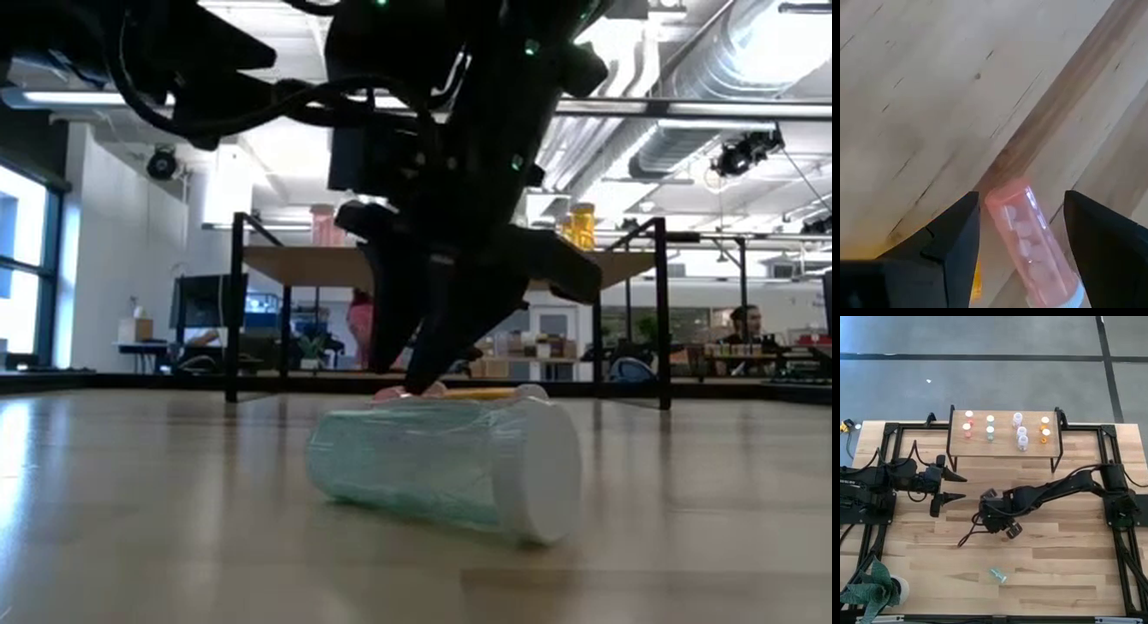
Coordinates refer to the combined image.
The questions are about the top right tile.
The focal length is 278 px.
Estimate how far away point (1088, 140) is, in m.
0.15
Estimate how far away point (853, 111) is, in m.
0.11
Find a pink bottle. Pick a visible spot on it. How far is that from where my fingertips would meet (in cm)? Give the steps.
Where the fingertips would meet: at (1027, 201), depth ≈ 10.9 cm
Pink bottle: at (1027, 240), depth ≈ 13.0 cm
Ahead = object depth - fingertip depth = 13.0 - 10.9 = 2.1 cm
Right of the fingertips ≈ 0.2 cm
Down from the fingertips ≈ 2.2 cm
Total distance = sqrt(ahead^2 + right^2 + down^2) = sqrt(2.1^2 + 0.2^2 + 2.2^2) = 3.0 cm
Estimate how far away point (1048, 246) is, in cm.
13.1
